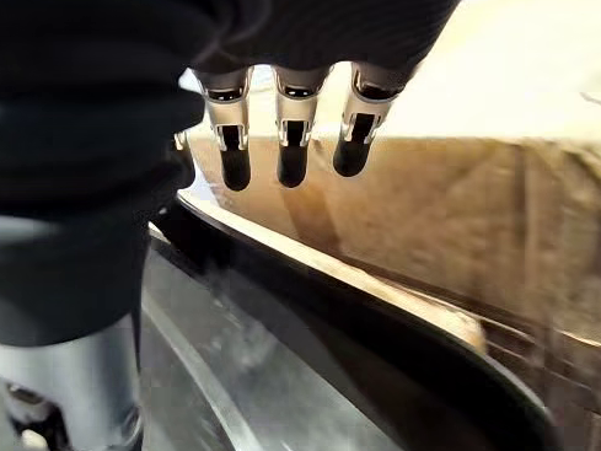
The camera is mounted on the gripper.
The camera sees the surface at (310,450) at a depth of 14.0 cm.
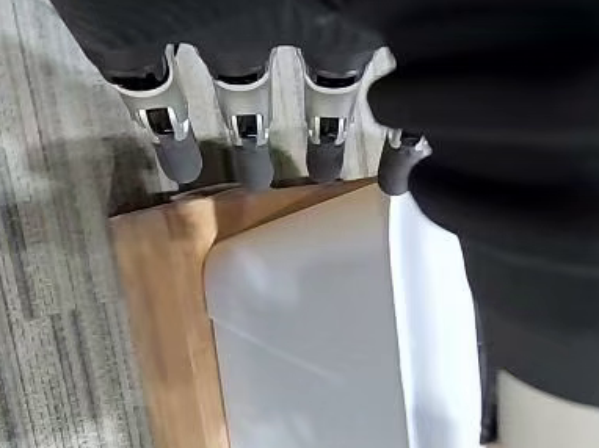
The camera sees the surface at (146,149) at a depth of 60.1 cm.
